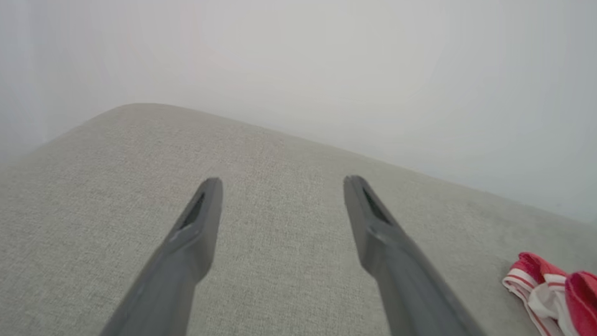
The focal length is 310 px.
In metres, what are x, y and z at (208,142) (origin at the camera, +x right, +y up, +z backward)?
(-0.117, 0.034, -0.394)

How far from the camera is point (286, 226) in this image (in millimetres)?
295

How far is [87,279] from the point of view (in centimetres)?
22.1

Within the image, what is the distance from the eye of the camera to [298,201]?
325 millimetres

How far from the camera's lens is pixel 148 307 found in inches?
2.54

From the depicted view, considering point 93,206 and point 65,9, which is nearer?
point 93,206

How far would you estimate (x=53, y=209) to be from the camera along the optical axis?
0.872 ft

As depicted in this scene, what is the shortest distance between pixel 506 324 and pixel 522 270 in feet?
0.21

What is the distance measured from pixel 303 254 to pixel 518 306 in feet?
0.61

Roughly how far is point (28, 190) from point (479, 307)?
415 mm

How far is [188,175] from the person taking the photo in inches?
13.11

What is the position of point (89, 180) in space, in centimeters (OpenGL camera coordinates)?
(-21.3, -1.3, -30.4)

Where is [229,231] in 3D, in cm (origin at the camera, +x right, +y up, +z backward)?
(-6.2, -5.7, -27.8)

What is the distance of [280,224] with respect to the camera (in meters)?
0.29

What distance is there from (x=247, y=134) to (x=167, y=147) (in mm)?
109

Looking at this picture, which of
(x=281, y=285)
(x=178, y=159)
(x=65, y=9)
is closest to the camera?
(x=281, y=285)

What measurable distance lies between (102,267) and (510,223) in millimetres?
411

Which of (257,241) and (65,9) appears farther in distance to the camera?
(65,9)

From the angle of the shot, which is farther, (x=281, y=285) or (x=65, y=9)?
(x=65, y=9)

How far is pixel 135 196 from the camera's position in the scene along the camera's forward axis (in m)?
0.30

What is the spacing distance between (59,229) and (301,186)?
227 millimetres

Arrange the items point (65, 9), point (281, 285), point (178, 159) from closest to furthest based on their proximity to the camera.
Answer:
point (281, 285) < point (178, 159) < point (65, 9)

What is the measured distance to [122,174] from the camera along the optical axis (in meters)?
0.32
